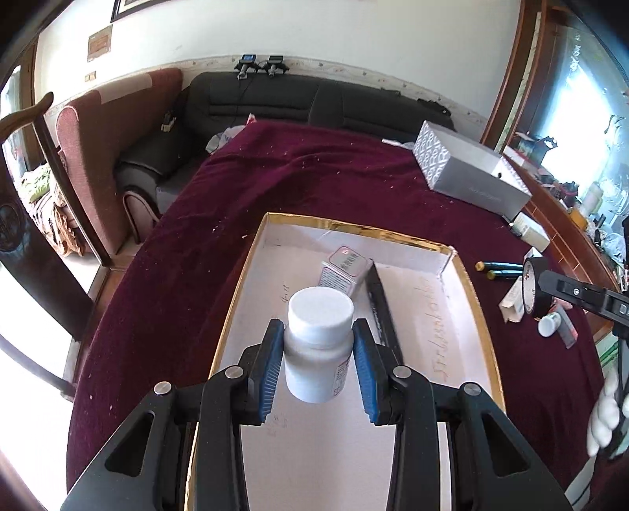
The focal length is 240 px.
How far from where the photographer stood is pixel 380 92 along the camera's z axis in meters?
1.181

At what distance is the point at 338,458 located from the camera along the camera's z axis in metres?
0.131

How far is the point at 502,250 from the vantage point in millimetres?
364

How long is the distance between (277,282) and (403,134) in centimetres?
144.4

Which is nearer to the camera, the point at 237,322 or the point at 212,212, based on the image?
the point at 237,322

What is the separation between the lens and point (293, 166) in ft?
1.194

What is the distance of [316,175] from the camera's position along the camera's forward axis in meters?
0.381

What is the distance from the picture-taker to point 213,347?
0.168 m

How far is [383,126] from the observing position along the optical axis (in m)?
1.232

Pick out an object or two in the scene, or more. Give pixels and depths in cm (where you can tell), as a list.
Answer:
- small grey box (344, 269): 19.0 cm
- tape roll (532, 287)
- black marker (383, 307): 21.1 cm
- white pill bottle (317, 346): 9.6 cm
- gold-edged white tray (472, 299): 20.4 cm

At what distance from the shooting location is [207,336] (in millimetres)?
173

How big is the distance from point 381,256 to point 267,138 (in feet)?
1.268

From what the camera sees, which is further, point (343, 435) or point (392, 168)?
point (392, 168)

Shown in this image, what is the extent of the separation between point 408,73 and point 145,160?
5.426ft

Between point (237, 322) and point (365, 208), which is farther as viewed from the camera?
point (365, 208)

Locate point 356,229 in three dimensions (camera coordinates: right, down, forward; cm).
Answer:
(4.3, -3.8, 24.8)

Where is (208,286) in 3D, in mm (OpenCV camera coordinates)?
(-97, 19, 204)

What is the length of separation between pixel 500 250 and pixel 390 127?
3.913 feet
